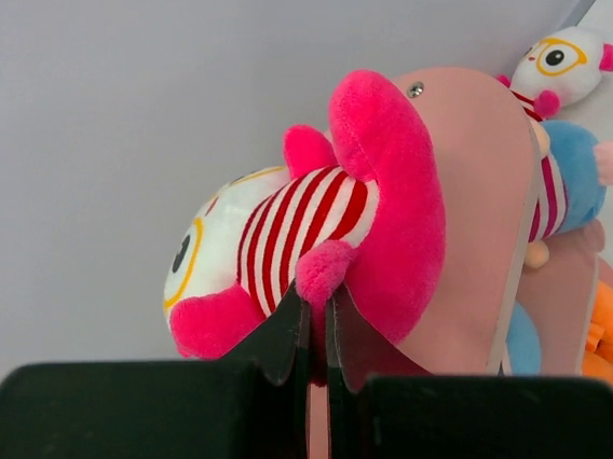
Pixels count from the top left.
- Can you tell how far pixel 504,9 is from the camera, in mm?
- From the lens, pixel 504,9 is about 574 mm away.
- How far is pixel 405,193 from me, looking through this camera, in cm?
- The estimated depth of pixel 405,193 from the camera is 15 cm.
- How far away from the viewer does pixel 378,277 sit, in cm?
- Looking through the camera, pixel 378,277 is about 15 cm away.
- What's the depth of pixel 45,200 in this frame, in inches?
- The range from the camera to pixel 45,200 is 16 in.
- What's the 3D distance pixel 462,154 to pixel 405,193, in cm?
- In the real scene, pixel 462,154 and pixel 405,193 are separated by 11 cm, point to point.
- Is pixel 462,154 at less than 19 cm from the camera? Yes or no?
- No.
